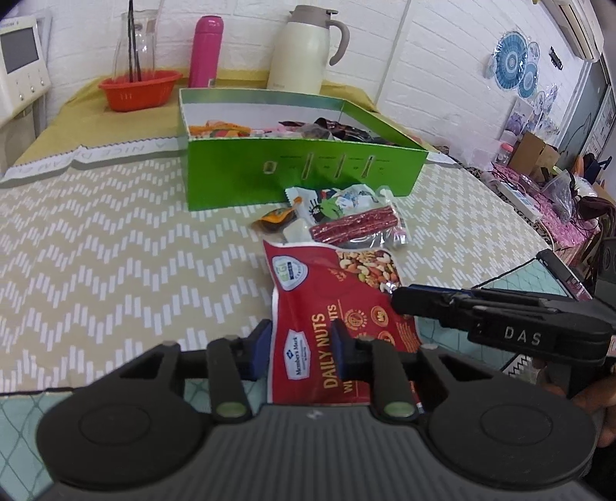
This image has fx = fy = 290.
How far away does pixel <362, 32> sit from the point where this was shot?
about 24.9 in
Say how much deeper the pink bottle at pixel <205, 51> sits than the orange bowl at pixel <138, 89>.
about 2.9 in
How much distance separates the camera from the green box at pixel <304, 173>?
about 10.6 in
depth from camera for the cream jug at pixel <304, 46>
about 20.5 in
Does pixel <293, 175> or pixel <155, 36> sit farther from the camera?
pixel <155, 36>
